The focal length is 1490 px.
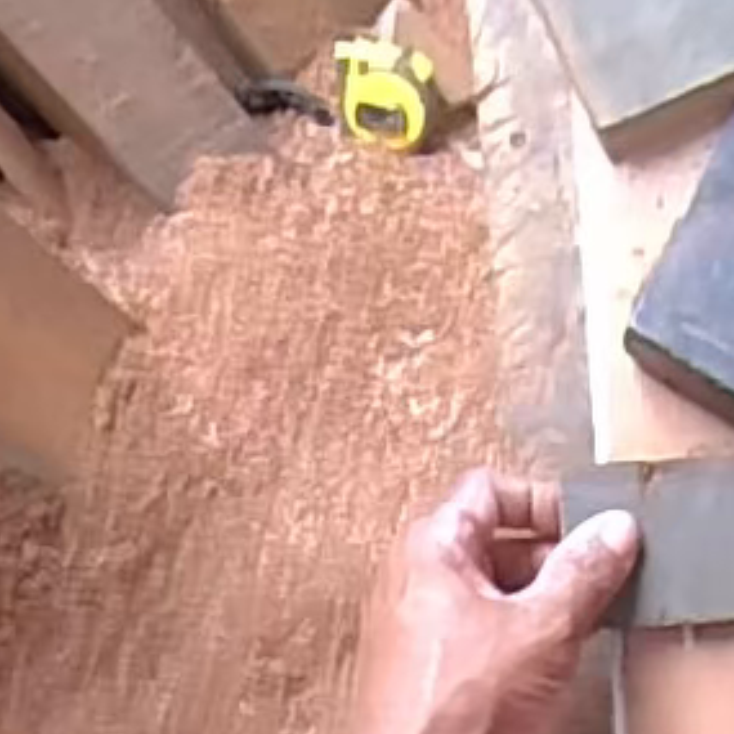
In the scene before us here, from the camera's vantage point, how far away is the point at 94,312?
0.845 metres

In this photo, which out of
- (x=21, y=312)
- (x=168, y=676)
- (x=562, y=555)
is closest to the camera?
(x=562, y=555)

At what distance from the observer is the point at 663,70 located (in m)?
0.533

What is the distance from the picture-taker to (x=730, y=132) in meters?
0.542

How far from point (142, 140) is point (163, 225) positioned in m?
0.063

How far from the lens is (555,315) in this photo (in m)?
0.604

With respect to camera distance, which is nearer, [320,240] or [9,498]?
[9,498]

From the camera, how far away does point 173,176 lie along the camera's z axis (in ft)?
3.056

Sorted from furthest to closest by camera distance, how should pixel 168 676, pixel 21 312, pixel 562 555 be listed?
pixel 168 676 → pixel 21 312 → pixel 562 555

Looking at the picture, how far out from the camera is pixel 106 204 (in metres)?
0.971

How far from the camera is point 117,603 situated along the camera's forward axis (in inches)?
33.38

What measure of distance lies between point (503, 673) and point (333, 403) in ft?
1.402

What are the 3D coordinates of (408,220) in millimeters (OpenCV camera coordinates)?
(27, -92, 957)

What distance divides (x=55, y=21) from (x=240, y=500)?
0.931 ft

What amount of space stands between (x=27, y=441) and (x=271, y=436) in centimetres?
14.0

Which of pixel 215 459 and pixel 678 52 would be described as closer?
pixel 678 52

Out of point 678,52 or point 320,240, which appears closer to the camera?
point 678,52

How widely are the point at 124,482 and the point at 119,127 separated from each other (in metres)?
0.212

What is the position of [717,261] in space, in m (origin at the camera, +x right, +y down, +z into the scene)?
(0.122, -0.037, 0.514)

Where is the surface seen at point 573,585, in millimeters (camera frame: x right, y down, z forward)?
(69, 73, 491)

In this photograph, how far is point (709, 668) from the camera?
0.520 m

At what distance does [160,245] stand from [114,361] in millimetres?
121

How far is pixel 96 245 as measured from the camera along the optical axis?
954 mm
